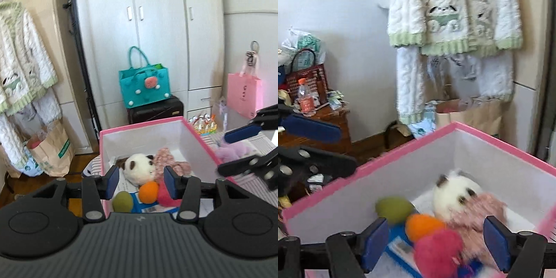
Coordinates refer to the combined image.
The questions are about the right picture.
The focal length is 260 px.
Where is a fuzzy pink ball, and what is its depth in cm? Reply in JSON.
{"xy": [438, 255], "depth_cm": 27.2}
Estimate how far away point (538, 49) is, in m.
1.018
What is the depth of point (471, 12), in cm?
86.9
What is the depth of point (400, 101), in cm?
103.3
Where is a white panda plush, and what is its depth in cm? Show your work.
Position in the image: (455, 193)
Edges: (432, 209), (468, 177)
Span in pixels = sqrt((468 - 432)^2 + (209 - 177)^2) = 48 px
Physical span ≈ 6.4 cm
Depth = focal length * physical span / span in pixels = 260 * 6.4 / 48 = 34.7 cm
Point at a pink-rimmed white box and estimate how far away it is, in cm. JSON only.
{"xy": [508, 146], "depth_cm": 33.9}
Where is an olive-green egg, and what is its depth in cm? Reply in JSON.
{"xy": [392, 209], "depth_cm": 34.2}
